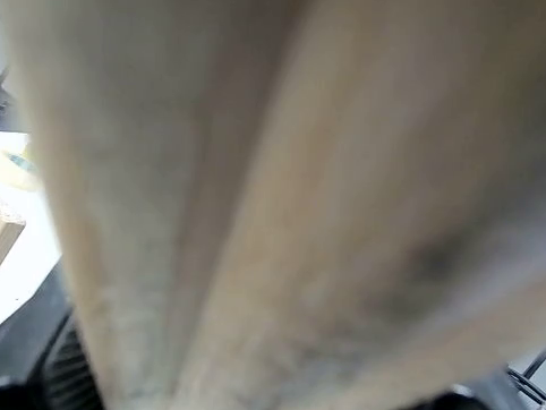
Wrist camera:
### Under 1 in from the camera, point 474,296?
no

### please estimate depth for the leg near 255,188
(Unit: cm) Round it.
4 cm

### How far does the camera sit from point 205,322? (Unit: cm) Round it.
5 cm

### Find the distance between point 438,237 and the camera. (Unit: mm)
47 mm

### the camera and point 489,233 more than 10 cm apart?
no

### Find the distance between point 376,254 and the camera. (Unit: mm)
46 mm

